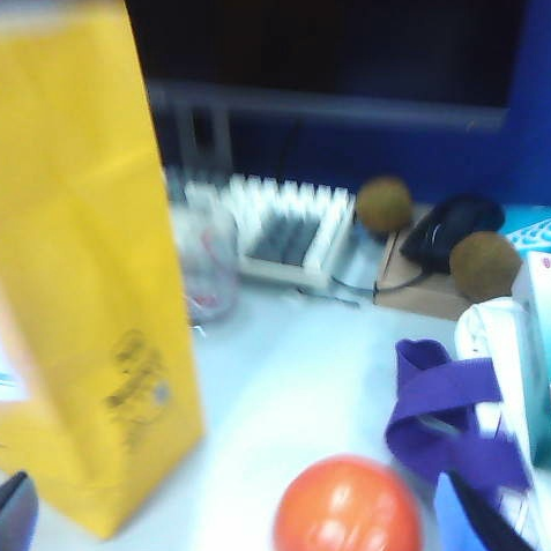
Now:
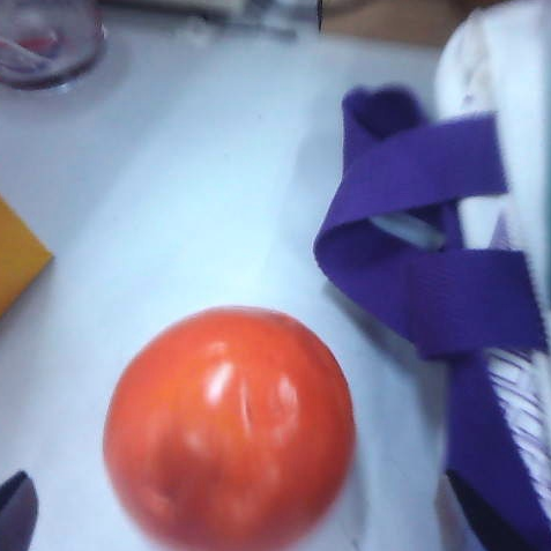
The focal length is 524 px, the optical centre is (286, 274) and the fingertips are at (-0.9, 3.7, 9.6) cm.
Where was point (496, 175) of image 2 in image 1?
[495, 391]
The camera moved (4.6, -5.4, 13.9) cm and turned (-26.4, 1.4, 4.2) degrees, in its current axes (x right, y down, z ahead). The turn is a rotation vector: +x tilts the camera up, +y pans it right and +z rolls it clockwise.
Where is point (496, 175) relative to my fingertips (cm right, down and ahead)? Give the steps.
Match in image 1: (495, 391)
Lens distortion: small
With the camera's turn undone = (495, 391) rotated by (26.4, -1.4, -4.2) degrees = (481, 130)
Parallax in y = 130 - 175 = -45 px
Pixels from centre = 130 - 274 = -144 px
Depth = (focal length · move down - pixels from centre · move ahead) / parallax = (524 · (-5.4) - (-144) · 13.9) / (-45) = (-2829.6 - (-2001.6)) / (-45) = -828 / (-45) = 18.4 cm
Right of the camera = (x - centre x) · depth / focal length = (496 - 286) · 18.4 / 524 = 7.4 cm
Down from the camera = (y - centre y) · depth / focal length = (175 - 274) · 18.4 / 524 = -3.5 cm
Offset = (right, down, depth) - fingertips = (7.4, -3.5, 18.4) - (-0.9, 3.7, 9.6) = (8.3, -7.2, 8.8) cm
Between the fingers? no
